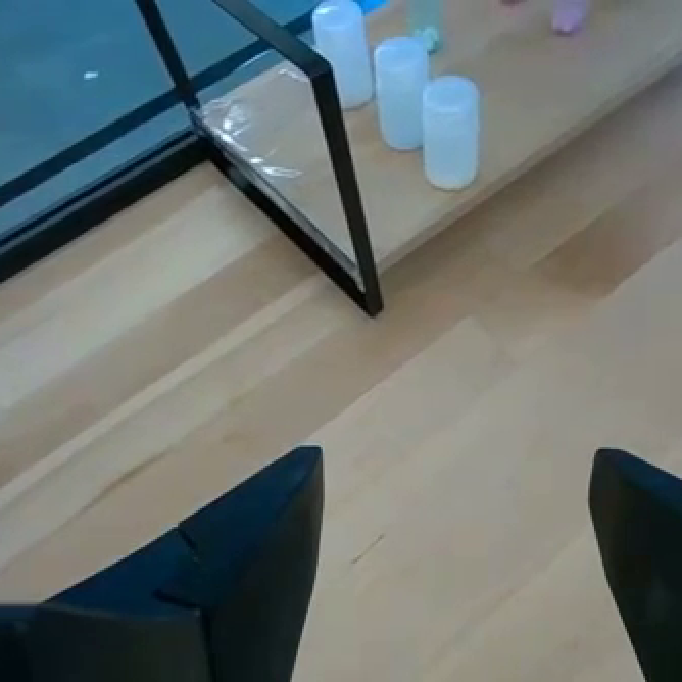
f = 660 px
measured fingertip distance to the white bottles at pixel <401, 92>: 0.34 meters
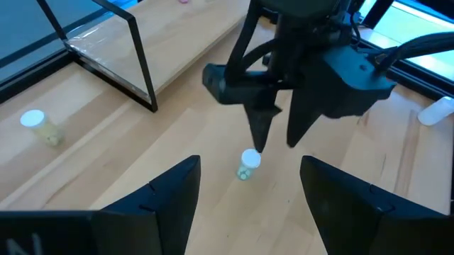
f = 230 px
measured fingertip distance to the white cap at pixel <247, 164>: 0.20 meters
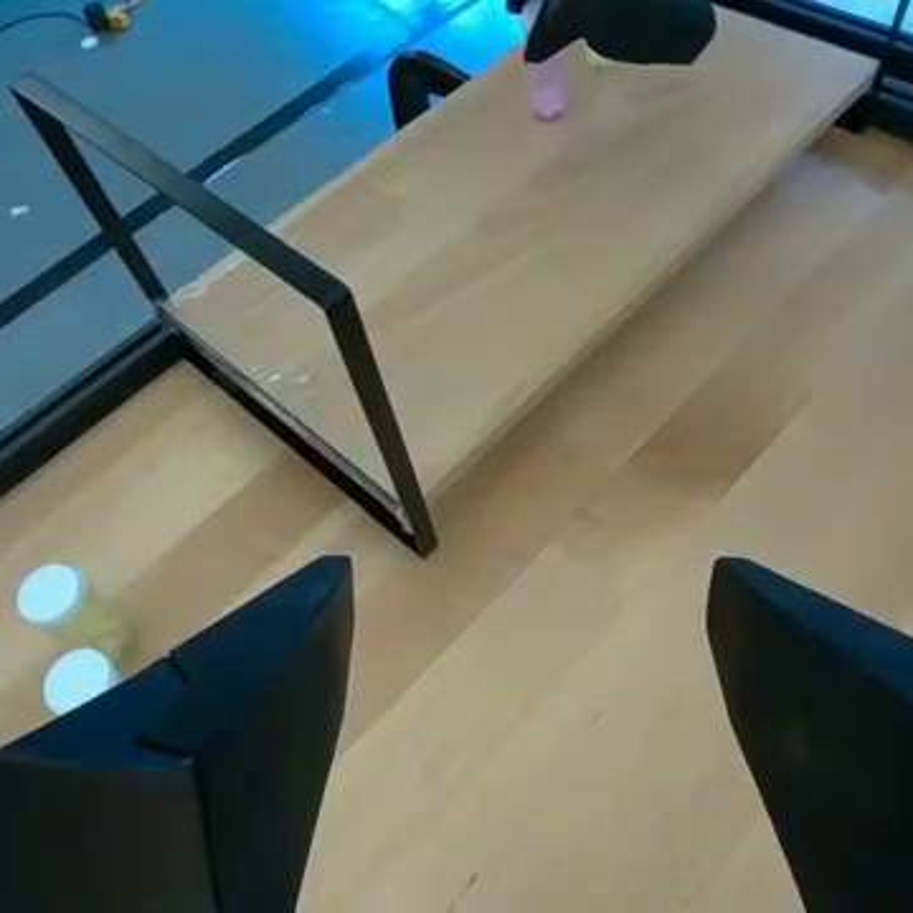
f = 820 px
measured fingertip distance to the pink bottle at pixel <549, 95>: 0.45 meters
